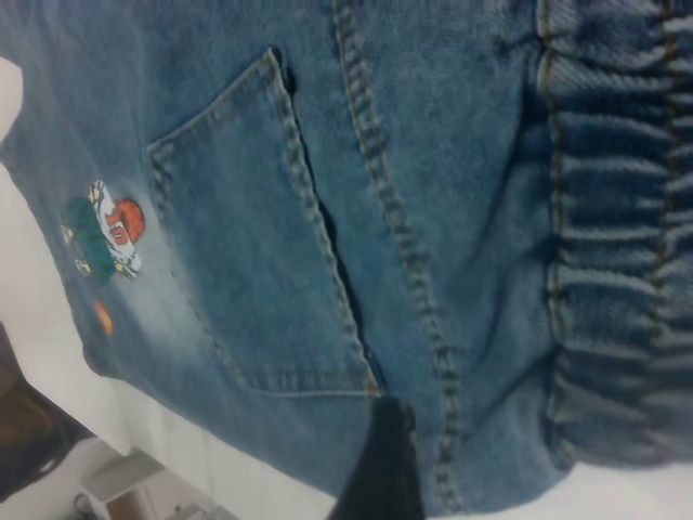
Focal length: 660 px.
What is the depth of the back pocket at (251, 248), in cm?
26.0
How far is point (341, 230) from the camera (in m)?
0.208
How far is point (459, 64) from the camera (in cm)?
14.5
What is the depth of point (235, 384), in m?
0.315
